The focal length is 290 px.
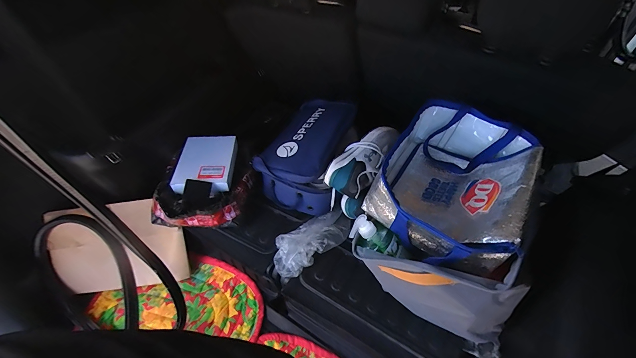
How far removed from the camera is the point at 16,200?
0.734 meters

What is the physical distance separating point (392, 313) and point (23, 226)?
39.66 inches

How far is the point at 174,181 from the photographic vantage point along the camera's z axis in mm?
874

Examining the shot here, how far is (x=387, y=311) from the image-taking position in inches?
26.30

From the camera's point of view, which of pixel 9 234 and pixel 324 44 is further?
pixel 324 44

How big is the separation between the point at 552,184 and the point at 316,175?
636mm

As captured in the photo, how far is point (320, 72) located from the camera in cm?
153.2

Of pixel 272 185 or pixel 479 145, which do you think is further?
pixel 272 185

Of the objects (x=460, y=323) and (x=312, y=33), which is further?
(x=312, y=33)

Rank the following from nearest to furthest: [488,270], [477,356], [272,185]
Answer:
[488,270] < [477,356] < [272,185]

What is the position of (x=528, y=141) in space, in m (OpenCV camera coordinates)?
(0.482, -0.085, 0.657)

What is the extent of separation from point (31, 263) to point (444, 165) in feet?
4.038

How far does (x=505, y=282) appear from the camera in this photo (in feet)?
1.605

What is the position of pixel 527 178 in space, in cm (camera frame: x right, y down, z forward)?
(40.9, -0.2, 56.2)

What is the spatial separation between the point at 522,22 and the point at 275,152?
2.337 feet

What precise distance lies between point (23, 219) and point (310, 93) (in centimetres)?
120.5

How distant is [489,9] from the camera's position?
0.691 metres

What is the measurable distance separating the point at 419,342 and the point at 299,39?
1306 millimetres

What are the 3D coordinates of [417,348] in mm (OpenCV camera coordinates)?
(213, 365, 624)

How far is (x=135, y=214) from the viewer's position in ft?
3.033

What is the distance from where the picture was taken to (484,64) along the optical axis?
780mm

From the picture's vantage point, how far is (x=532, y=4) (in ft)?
2.236

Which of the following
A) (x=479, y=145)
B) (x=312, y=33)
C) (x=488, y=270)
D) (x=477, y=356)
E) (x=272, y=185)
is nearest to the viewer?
(x=488, y=270)
